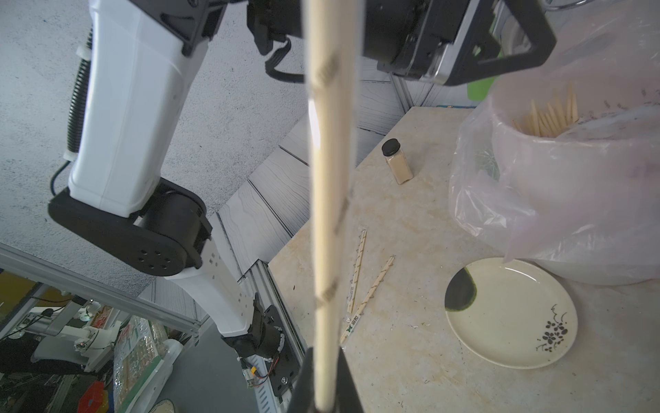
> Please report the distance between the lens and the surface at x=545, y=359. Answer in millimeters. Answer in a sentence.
In this image, the depth of the surface at x=545, y=359 is roughly 285 millimeters.
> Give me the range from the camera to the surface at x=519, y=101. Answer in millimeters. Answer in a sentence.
The photo places the surface at x=519, y=101 at a depth of 277 millimeters.
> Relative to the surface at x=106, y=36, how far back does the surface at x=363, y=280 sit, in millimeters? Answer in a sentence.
The extra depth of the surface at x=363, y=280 over the surface at x=106, y=36 is 350 millimeters.
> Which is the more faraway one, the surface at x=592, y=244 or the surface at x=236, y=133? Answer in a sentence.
Of the surface at x=592, y=244 and the surface at x=236, y=133, the one with the larger depth is the surface at x=236, y=133.
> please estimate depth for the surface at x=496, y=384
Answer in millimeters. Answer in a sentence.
Judging by eye, the surface at x=496, y=384 is 304 millimeters from the camera.
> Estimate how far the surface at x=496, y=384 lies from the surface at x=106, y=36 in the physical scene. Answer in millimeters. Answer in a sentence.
distance from the surface at x=106, y=36 to the surface at x=496, y=384 is roughly 509 millimeters
